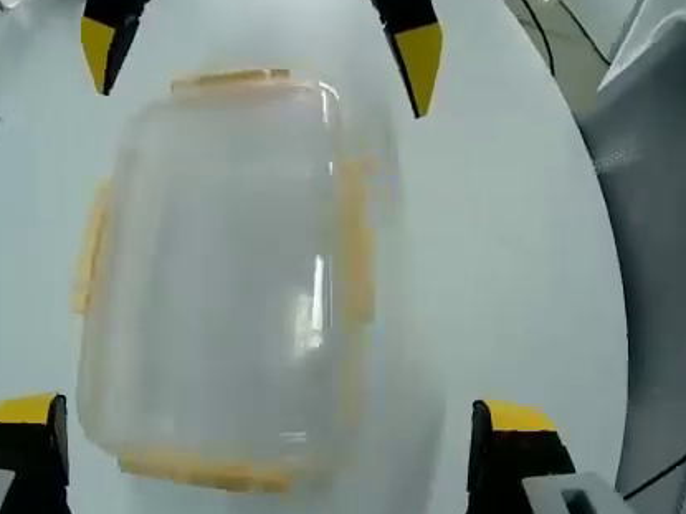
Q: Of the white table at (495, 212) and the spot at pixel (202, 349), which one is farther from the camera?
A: white table at (495, 212)
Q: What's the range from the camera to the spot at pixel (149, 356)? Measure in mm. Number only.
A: 174
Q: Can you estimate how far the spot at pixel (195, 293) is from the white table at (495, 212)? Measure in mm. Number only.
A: 198
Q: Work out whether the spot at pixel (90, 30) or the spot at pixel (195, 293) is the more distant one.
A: spot at pixel (195, 293)
